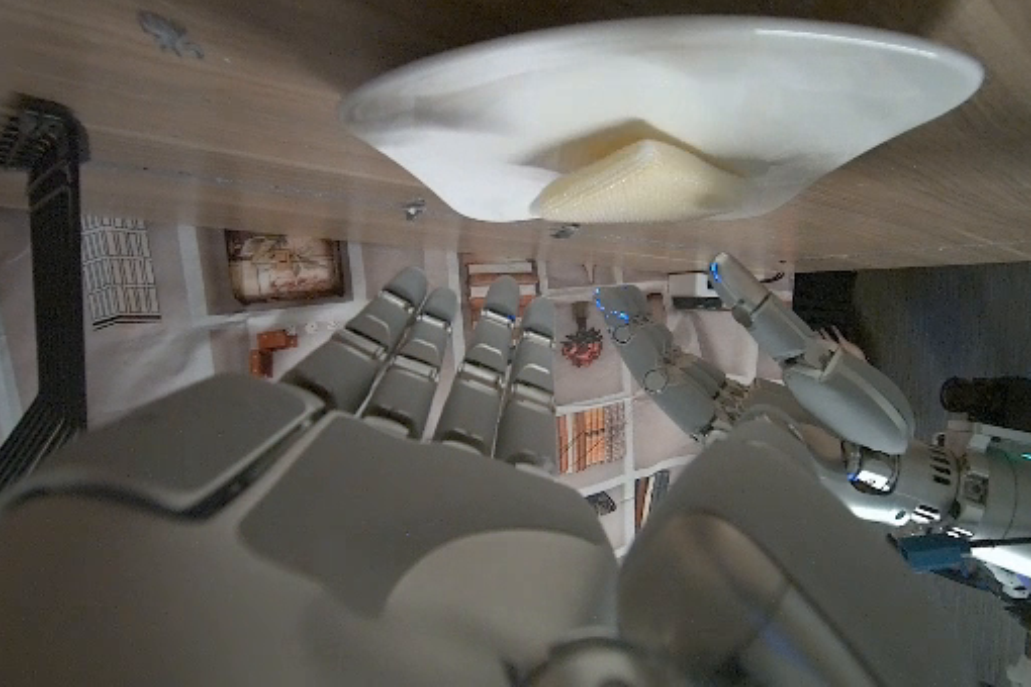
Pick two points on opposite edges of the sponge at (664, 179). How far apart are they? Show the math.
Real size ≈ 9.4 cm
Edges: (550, 183), (740, 178)
Apparent size = √((740 − 550)² + (183 − 178)²) = 190 px
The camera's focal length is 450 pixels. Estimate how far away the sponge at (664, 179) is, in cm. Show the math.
Distance from the camera = focal length × real size / apparent size = 450 × 9.4 / 190 = 22.3 cm
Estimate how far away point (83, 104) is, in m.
0.207
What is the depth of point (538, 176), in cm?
24.7
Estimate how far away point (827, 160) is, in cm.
19.8
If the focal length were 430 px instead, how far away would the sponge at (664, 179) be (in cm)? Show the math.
Distance from the camera = focal length × real size / apparent size = 430 × 9.4 / 190 = 21.3 cm
